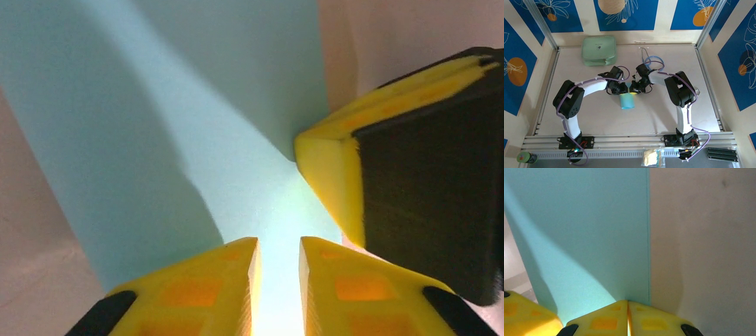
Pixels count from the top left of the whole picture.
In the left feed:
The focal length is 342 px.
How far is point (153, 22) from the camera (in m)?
0.091
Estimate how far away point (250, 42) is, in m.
0.106
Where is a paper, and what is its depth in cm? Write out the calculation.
Pixel: (168, 49)
Edge pixels: (22, 127), (304, 127)
Apparent size = 304 - 22 = 282 px
Physical size ≈ 8.4 cm
Distance = focal length * physical size / apparent size = 342 * 8.4 / 282 = 10.2 cm
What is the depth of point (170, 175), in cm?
10.5
